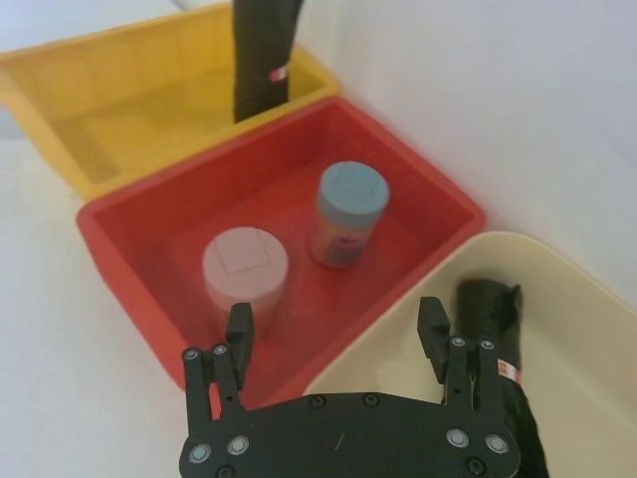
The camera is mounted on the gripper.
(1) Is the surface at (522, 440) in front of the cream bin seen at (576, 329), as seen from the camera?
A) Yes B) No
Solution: A
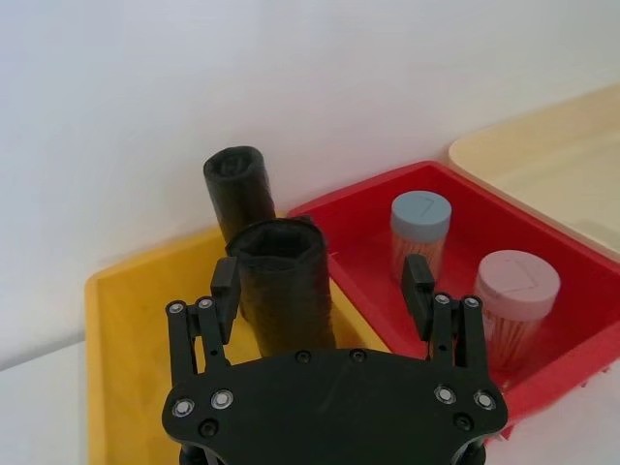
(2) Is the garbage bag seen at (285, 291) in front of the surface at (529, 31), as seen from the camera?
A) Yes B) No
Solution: A
